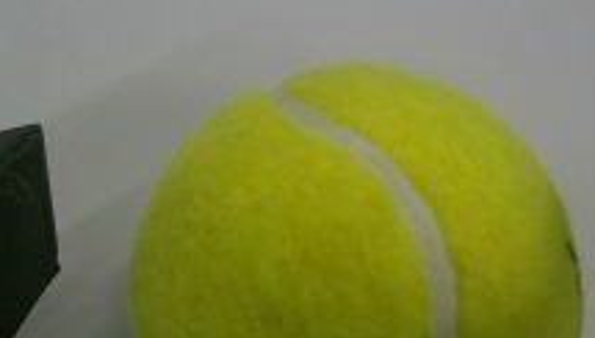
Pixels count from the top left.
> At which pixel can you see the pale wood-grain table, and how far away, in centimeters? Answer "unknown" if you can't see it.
unknown
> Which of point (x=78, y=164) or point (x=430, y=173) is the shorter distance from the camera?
point (x=430, y=173)
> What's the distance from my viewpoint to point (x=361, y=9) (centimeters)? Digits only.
16.2
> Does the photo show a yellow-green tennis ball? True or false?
true
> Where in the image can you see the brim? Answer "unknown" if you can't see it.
unknown
